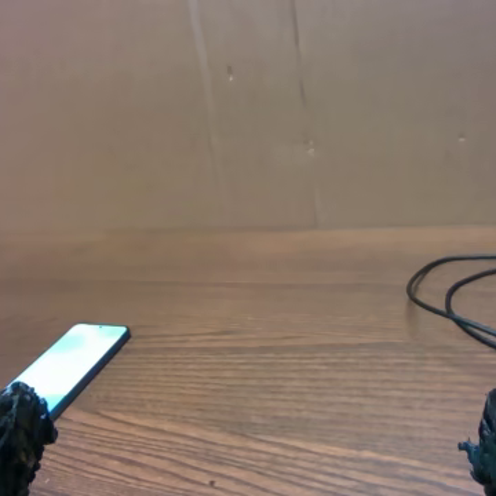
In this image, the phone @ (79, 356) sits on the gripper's left.
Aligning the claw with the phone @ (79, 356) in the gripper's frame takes 18.7 centimeters to the left and 21.0 centimeters down.
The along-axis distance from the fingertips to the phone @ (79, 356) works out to 28.2 centimeters.
